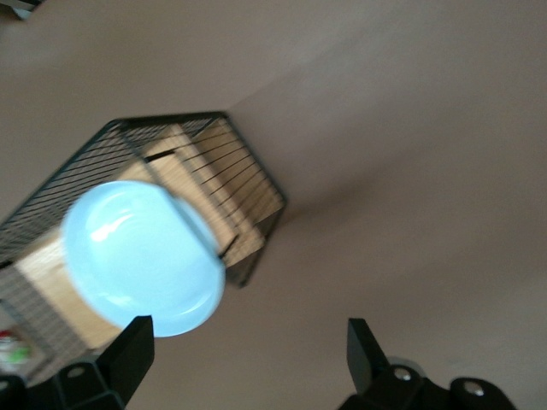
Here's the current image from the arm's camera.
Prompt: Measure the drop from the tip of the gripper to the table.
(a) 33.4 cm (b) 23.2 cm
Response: a

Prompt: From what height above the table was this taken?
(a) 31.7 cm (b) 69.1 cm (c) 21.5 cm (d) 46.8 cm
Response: d

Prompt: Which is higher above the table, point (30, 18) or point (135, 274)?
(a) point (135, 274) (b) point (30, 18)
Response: a

